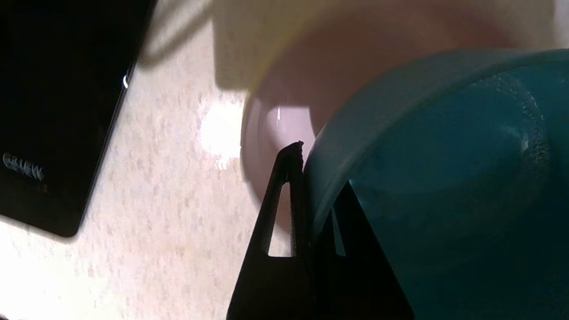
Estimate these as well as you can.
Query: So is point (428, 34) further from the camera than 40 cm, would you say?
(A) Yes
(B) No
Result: B
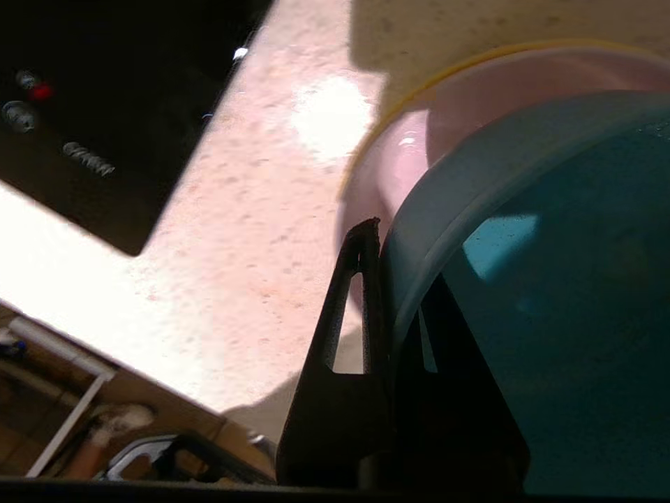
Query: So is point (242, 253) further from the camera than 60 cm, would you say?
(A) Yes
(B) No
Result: B
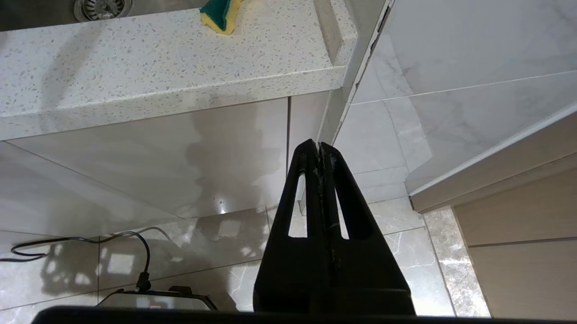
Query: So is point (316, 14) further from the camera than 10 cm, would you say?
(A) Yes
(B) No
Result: A
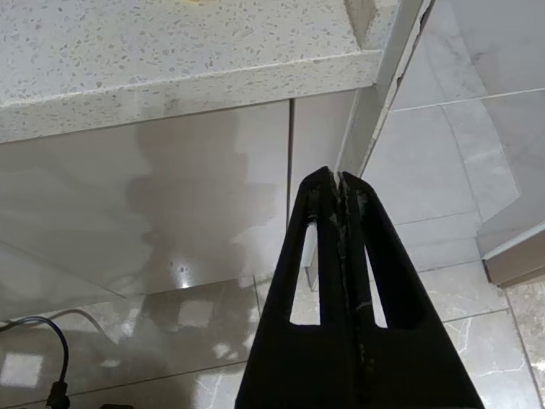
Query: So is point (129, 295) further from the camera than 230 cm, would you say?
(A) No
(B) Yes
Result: A
